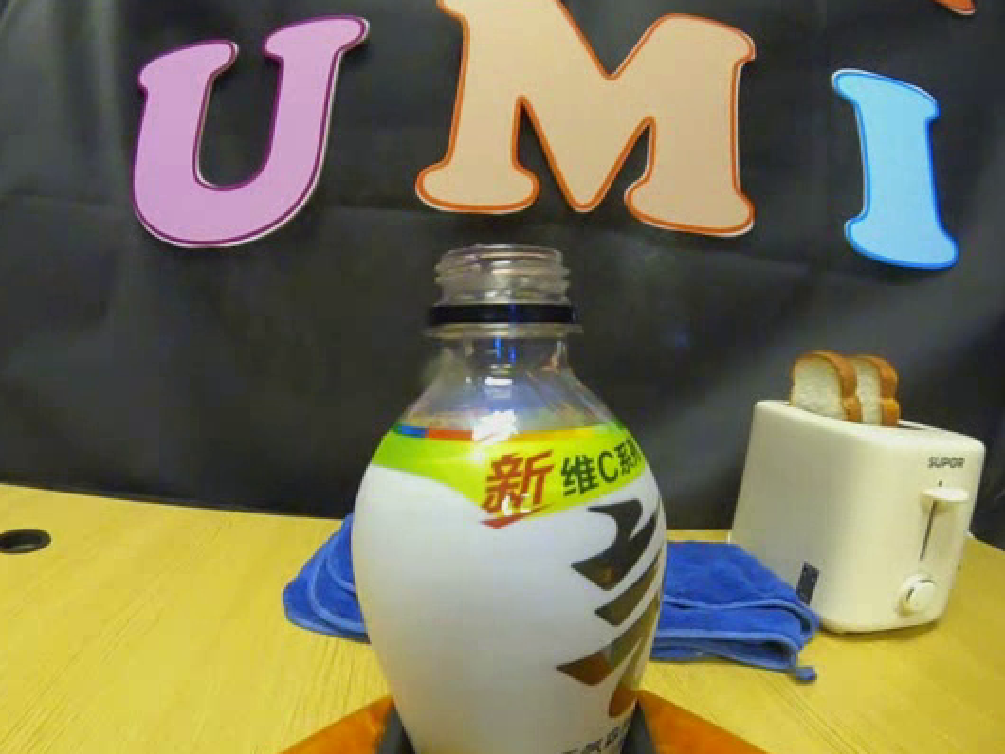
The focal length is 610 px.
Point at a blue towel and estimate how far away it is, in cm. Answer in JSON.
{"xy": [738, 618], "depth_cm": 34.1}
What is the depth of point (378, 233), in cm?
54.9
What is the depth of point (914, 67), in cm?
54.8
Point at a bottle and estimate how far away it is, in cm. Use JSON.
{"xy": [511, 520], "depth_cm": 8.8}
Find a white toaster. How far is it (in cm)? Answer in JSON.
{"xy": [856, 501], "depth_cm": 33.8}
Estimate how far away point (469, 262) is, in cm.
10.6
